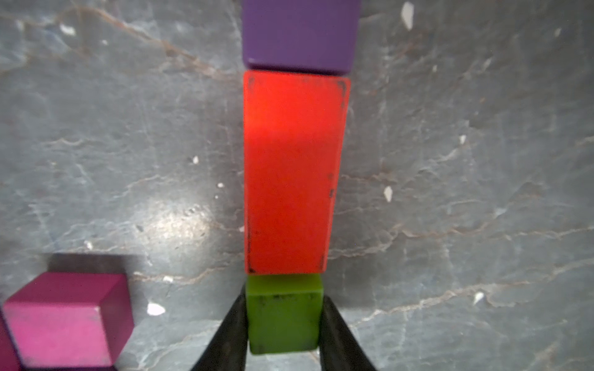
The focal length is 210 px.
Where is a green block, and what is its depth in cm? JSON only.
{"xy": [283, 298], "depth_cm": 7.8}
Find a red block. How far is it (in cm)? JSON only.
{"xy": [294, 104], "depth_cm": 5.7}
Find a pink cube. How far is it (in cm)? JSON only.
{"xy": [69, 313], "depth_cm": 7.3}
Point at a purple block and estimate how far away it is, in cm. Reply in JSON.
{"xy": [300, 35], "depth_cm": 5.2}
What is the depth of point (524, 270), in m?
0.103
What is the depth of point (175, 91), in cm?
6.7
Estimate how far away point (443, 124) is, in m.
0.077
